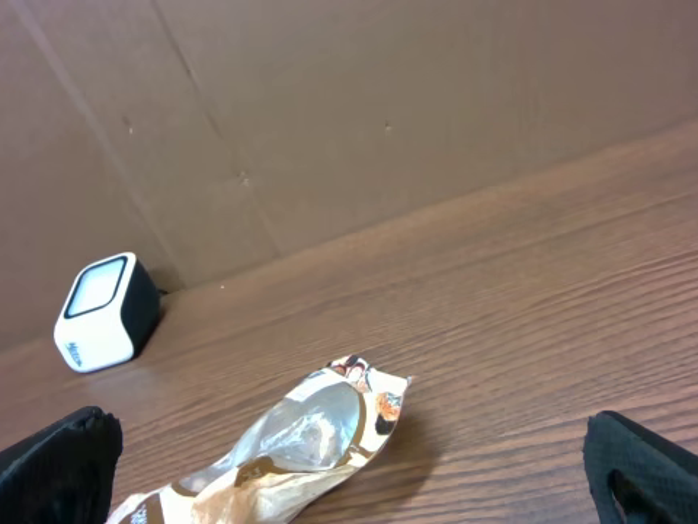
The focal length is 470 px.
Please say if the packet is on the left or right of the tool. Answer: left
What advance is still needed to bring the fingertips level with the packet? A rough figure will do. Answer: around 13 cm
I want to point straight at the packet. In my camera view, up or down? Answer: down
